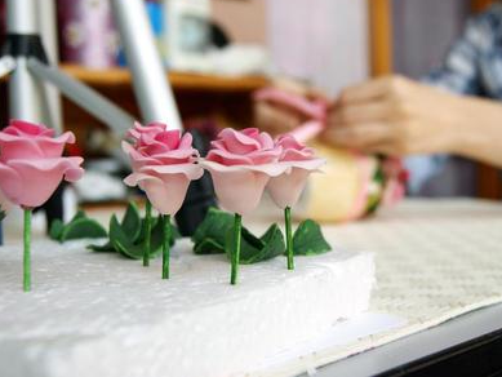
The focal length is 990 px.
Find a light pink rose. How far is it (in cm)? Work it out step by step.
Position in the image: (161, 165)
Edges: (149, 125), (177, 209)
Span in the image = √((177 - 149)² + (209 - 125)²) = 89 px
Physical span ≈ 3.7 cm
Depth = focal length × physical span / span in the image = 990 × 3.7 / 89 = 41.2 cm
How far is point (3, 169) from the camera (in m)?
0.40
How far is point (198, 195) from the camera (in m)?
0.56
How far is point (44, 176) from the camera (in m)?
0.40
